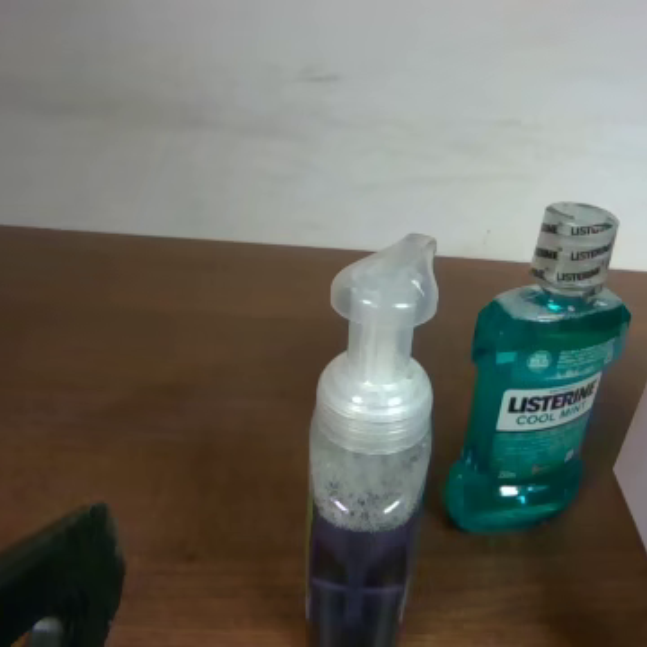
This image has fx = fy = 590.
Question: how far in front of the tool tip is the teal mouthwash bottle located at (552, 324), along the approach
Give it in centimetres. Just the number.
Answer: 15.2

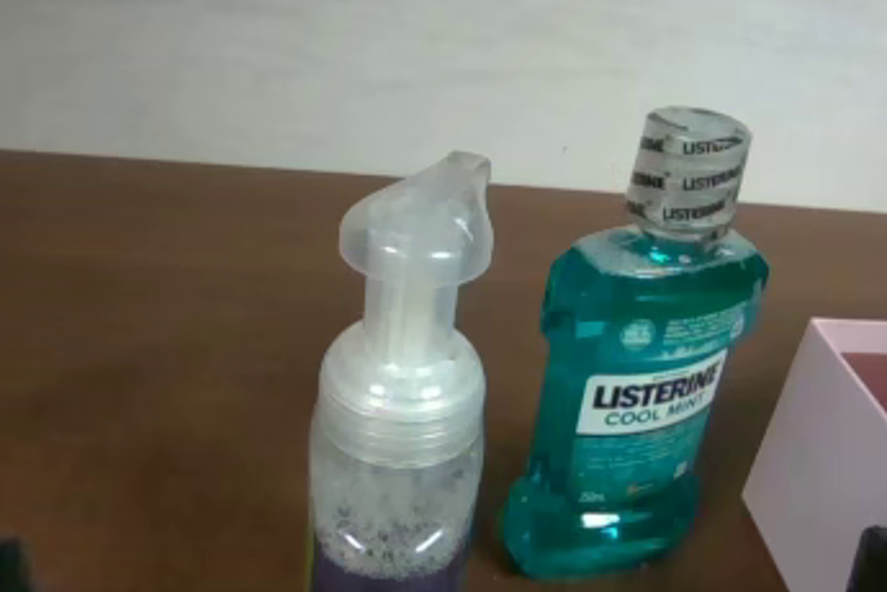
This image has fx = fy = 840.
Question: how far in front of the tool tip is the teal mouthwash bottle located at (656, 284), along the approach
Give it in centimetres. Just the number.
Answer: 15.1

